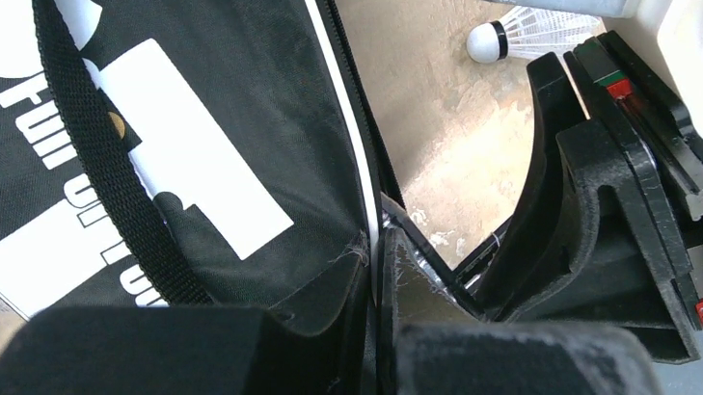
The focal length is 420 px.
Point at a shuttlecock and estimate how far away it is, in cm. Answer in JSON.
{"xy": [534, 31], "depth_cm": 27.2}
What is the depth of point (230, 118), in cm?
18.1
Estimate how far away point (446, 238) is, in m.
0.307
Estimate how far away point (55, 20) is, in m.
0.163
